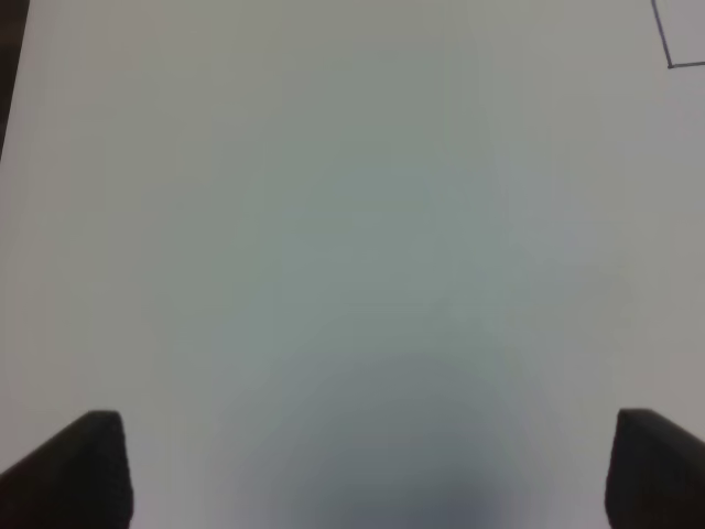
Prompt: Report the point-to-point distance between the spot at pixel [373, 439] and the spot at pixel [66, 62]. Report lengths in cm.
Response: 35.7 centimetres

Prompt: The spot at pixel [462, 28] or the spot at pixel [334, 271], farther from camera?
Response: The spot at pixel [462, 28]

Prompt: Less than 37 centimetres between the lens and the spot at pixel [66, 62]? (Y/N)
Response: N

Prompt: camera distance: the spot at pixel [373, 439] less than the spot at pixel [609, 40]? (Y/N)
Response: Y

